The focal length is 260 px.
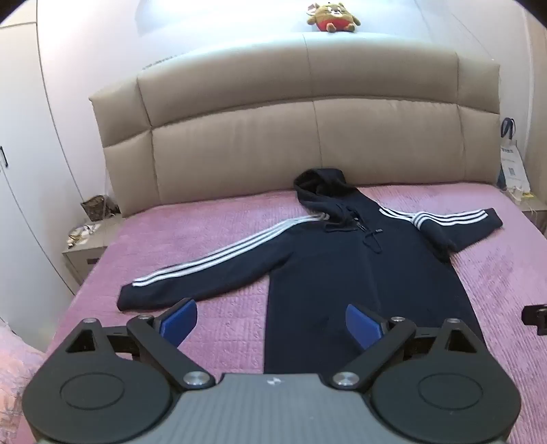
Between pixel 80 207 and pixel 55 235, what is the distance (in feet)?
0.904

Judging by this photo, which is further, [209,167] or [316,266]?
[209,167]

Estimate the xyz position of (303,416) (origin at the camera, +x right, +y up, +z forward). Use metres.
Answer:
(0.007, -0.039, 0.047)

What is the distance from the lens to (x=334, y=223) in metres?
0.767

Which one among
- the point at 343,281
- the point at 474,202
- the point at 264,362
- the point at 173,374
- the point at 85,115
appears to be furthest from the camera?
the point at 85,115

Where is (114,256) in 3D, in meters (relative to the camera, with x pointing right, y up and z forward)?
(-0.575, -0.052, 0.812)

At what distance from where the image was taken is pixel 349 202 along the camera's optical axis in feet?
2.715

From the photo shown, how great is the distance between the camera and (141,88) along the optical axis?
78.9cm

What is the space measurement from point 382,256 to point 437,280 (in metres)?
0.164

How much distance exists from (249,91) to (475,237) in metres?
0.913

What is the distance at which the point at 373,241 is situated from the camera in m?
0.687

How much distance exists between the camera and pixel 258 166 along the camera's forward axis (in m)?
0.912

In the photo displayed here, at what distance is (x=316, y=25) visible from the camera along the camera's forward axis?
750mm

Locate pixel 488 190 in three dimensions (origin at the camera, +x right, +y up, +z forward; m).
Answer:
(0.962, 0.234, 0.822)

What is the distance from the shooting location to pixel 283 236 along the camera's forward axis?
746mm

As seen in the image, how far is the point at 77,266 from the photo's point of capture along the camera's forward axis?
1.149 meters

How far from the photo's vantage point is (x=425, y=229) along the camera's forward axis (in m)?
0.650

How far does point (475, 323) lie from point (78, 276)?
70.24 inches

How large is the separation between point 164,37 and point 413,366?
1.303 metres

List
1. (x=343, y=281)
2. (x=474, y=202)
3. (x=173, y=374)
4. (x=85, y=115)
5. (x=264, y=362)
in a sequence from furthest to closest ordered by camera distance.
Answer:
(x=85, y=115) > (x=474, y=202) > (x=343, y=281) > (x=264, y=362) > (x=173, y=374)

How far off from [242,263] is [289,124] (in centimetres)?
52.1

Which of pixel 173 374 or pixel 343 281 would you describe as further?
pixel 343 281

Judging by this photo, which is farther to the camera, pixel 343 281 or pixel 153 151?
pixel 153 151
